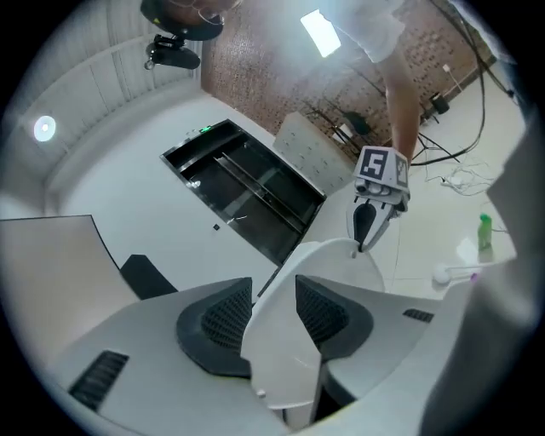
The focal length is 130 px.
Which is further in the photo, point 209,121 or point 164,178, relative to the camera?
point 209,121

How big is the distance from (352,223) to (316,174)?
108.08 inches

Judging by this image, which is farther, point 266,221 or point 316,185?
point 316,185

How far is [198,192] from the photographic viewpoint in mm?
2068

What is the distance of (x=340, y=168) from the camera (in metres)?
2.274

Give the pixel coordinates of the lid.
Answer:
(341, 264)

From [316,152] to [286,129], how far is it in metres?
0.773

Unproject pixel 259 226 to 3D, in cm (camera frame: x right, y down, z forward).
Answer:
(-27.2, 20.7, 240.4)

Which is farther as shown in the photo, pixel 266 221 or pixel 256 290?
pixel 266 221

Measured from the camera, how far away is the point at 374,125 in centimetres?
161.5

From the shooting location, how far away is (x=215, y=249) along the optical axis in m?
1.901

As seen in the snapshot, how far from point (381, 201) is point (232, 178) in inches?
104.31

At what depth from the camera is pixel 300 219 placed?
2722 millimetres

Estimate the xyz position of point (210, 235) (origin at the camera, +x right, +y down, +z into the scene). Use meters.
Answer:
(-1.019, 0.330, 1.947)

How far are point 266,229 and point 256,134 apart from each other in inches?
93.28

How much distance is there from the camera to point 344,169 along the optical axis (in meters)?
2.230

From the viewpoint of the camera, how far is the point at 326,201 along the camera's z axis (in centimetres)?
288.0

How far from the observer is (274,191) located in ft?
9.088
